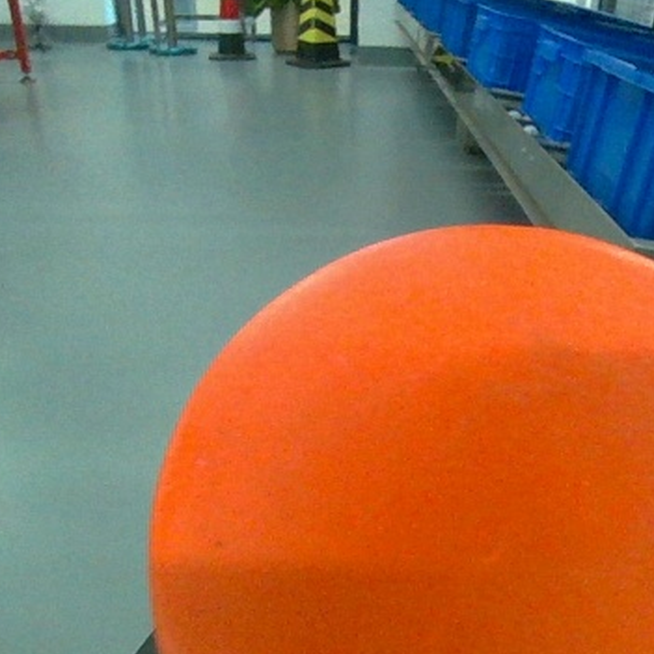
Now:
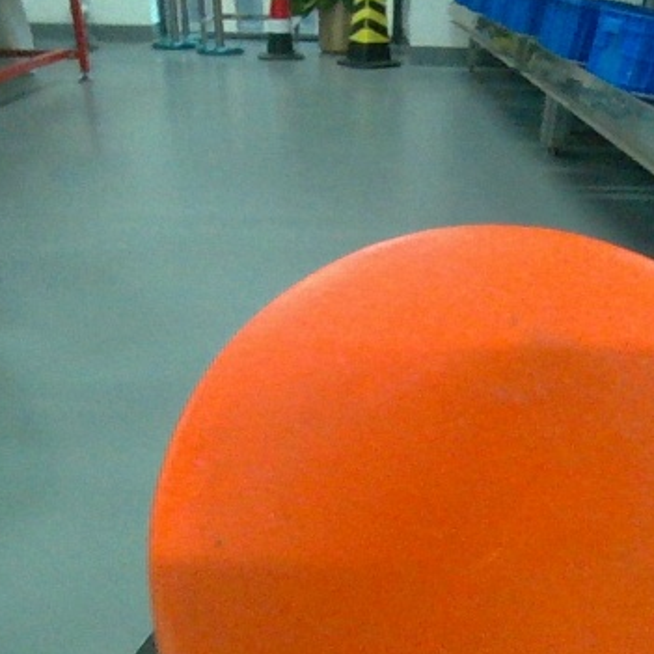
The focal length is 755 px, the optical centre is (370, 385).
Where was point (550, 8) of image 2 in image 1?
[449, 6]
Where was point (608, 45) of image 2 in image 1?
[480, 43]
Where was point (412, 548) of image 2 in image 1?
moved
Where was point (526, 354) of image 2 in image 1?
moved
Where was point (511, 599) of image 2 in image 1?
moved
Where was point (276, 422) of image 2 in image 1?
moved
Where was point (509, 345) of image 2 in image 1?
moved
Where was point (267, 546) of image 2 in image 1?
moved
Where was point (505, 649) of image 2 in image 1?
moved
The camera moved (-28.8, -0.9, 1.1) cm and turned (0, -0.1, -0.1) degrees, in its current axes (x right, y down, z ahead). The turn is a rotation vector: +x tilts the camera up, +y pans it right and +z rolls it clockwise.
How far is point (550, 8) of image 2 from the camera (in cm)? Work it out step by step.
Match in image 1: (449, 6)
Lens distortion: small
Corrected for the turn = (449, 6) rotated by (0, 0.1, 0.1) degrees = (451, 6)
Shift in x = 451 - 550 = -99 px
Pixels from centre = 451 - 370 = 81 px
Depth = (focal length * move right - pixels from centre * move ahead) / shift = (755 * (-28.8) - 81 * 1.1) / (-99) = (-21744 - 89.1) / (-99) = -21833.1 / (-99) = 220.5 cm
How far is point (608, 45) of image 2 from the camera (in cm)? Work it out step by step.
Match in image 1: (480, 43)
Lens distortion: small
Corrected for the turn = (480, 43) rotated by (0, 0.1, 0.1) degrees = (482, 43)
Shift in x = 482 - 608 = -126 px
Pixels from centre = 482 - 370 = 112 px
Depth = (focal length * move right - pixels from centre * move ahead) / shift = (755 * (-28.8) - 112 * 1.1) / (-126) = (-21744 - 123.2) / (-126) = -21867.2 / (-126) = 173.5 cm
